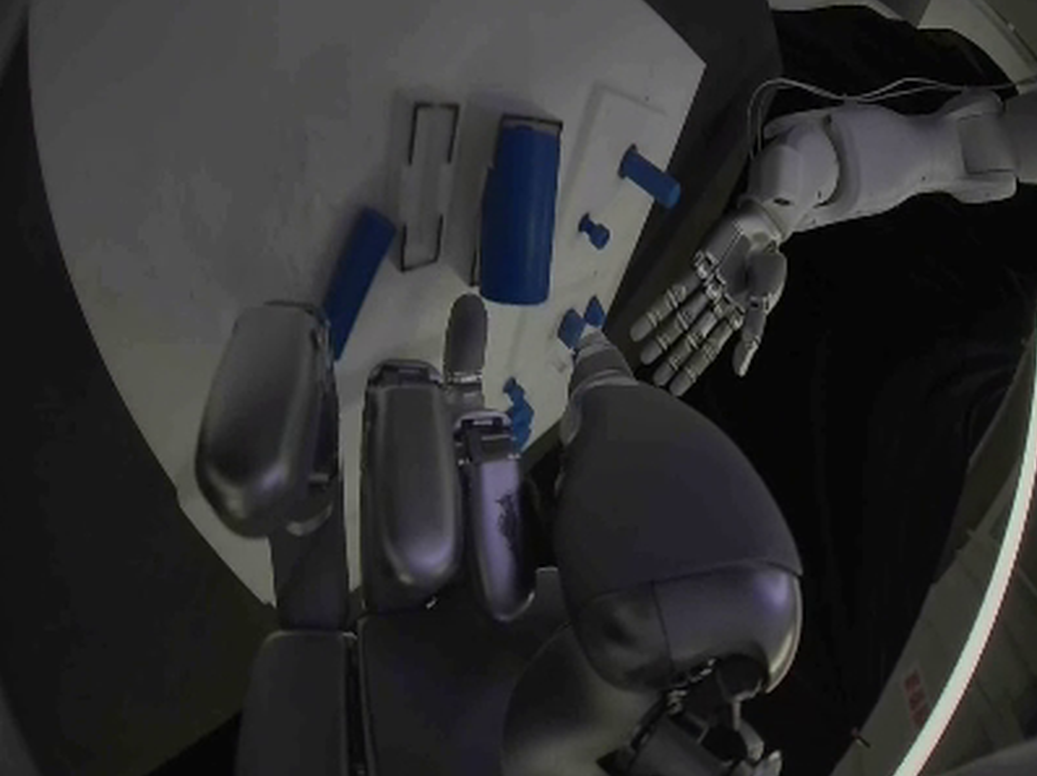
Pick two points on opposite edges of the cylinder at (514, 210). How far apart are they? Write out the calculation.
True size ≈ 3.0 cm
Opposite edges: (483, 208), (553, 213)
Apparent size = √((553 - 483)² + (213 - 208)²) = 70 px
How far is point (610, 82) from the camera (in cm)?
17.7
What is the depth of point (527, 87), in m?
0.14
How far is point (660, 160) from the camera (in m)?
0.28
